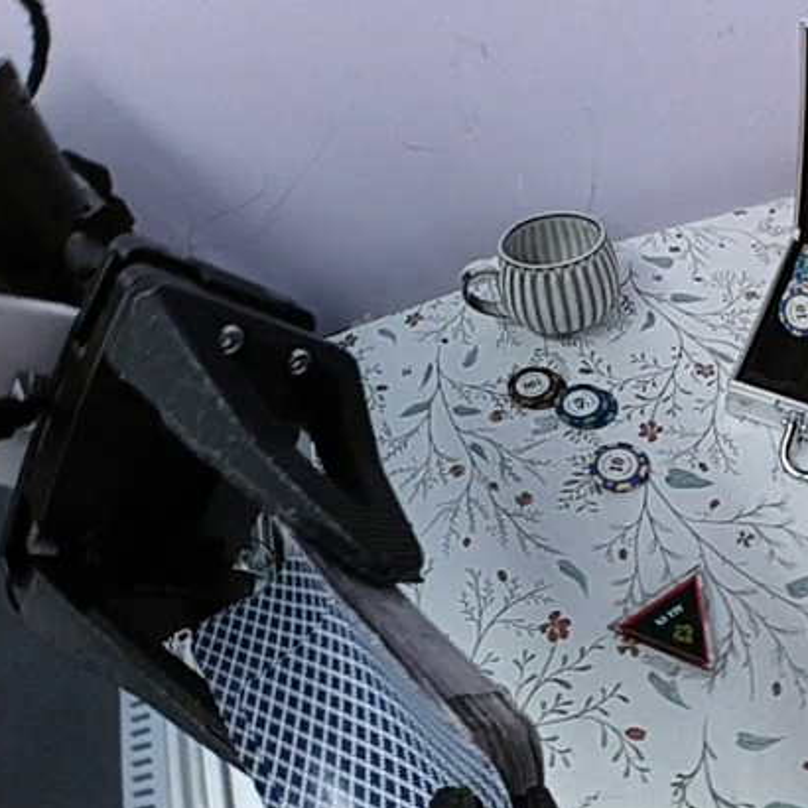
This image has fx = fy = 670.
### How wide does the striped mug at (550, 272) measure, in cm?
13 cm

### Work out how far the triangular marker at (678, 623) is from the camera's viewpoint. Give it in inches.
15 in

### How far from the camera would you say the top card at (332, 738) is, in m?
0.11 m

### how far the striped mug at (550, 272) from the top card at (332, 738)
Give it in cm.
43 cm

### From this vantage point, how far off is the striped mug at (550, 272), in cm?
49 cm

